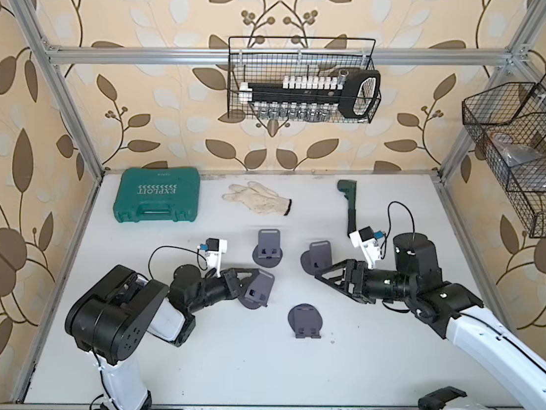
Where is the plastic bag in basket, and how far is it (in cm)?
(529, 167), 71.0 cm
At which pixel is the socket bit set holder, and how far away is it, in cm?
(348, 94), 84.5 cm
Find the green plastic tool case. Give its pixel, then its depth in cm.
(143, 193), 111.3 cm
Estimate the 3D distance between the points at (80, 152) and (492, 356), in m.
1.17
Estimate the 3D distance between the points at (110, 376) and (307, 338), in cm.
46.7
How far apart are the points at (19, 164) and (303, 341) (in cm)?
78.3
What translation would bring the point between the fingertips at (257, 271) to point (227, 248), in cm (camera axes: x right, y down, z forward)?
-7.1, -6.1, -3.7
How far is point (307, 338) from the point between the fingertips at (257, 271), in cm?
19.5
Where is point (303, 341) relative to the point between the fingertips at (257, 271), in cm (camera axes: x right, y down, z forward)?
10.9, 16.1, -2.1
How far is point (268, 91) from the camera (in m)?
0.84
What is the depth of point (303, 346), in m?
0.86
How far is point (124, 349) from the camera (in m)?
0.50
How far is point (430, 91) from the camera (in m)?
1.02
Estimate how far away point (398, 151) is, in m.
1.19
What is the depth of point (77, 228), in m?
1.15
